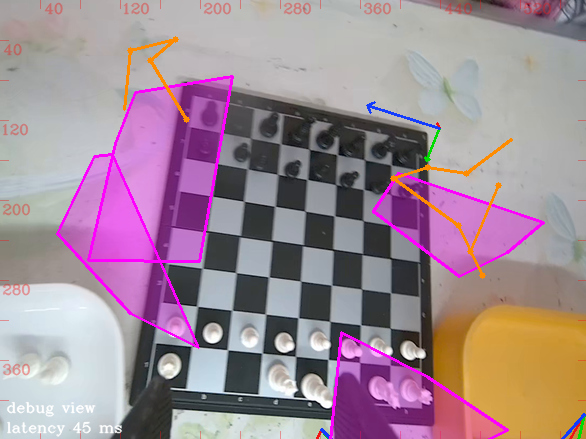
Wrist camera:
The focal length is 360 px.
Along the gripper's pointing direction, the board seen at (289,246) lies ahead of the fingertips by 0.234 metres.
